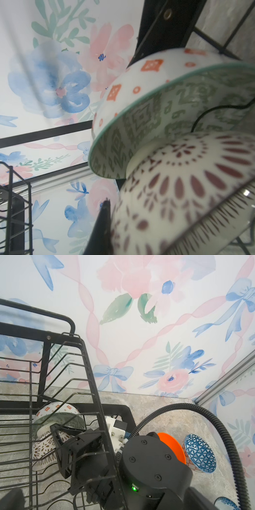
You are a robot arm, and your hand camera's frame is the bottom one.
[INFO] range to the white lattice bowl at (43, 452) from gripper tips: 0.217 meters.
